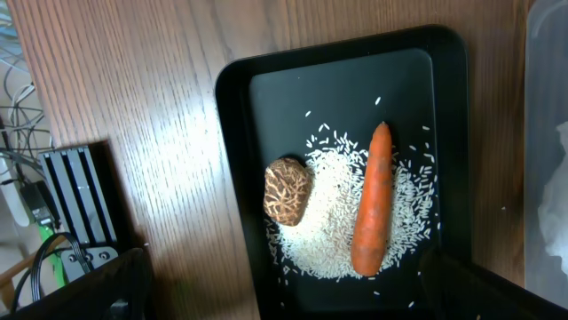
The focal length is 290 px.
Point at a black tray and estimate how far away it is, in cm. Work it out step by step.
Pixel: (403, 67)
Edge pixels: (238, 205), (466, 164)
Apparent size = sqrt((466 - 238)^2 + (205 - 164)^2) = 232 px
Physical size: about 18.8 cm
Distance = focal length * physical size / apparent size = 290 * 18.8 / 232 = 23.5 cm
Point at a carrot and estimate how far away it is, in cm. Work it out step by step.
Pixel: (374, 216)
Edge pixels: (364, 275), (386, 124)
Apparent size = sqrt((386 - 364)^2 + (275 - 124)^2) = 153 px
Physical size: about 13.4 cm
Distance = focal length * physical size / apparent size = 290 * 13.4 / 153 = 25.4 cm
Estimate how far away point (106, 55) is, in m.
0.276
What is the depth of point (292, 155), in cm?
26.8
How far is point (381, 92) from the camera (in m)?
0.244
